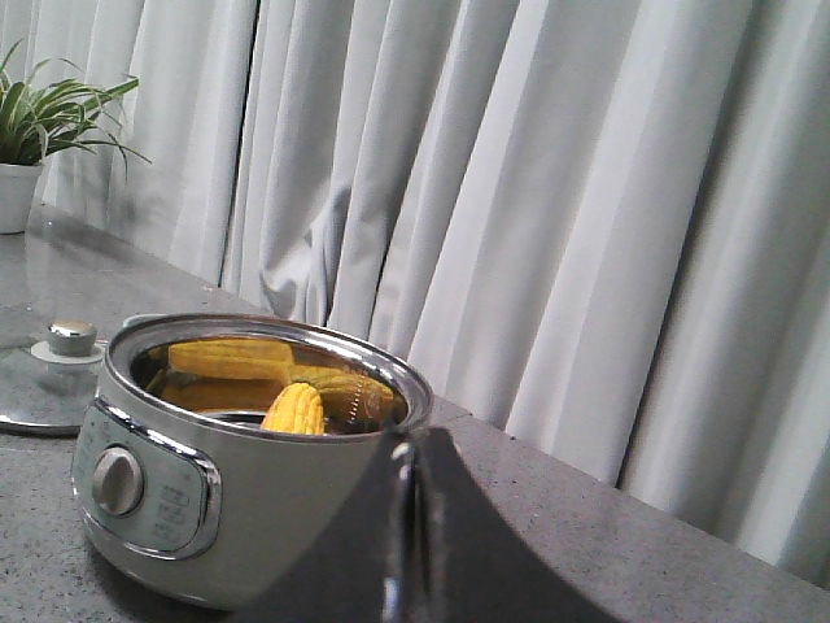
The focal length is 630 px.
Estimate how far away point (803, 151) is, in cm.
63.3
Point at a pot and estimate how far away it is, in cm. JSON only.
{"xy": [186, 487], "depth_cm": 36.1}
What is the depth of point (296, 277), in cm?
105.2
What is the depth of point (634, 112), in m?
0.70
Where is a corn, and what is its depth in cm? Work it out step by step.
Location: (295, 412)
Endpoints: (270, 408), (322, 408)
Apparent size = 322 - 270 = 52 px
Physical size ~ 4.4 cm
Distance from the camera = focal length * physical size / apparent size = 630 * 4.4 / 52 = 53.3 cm
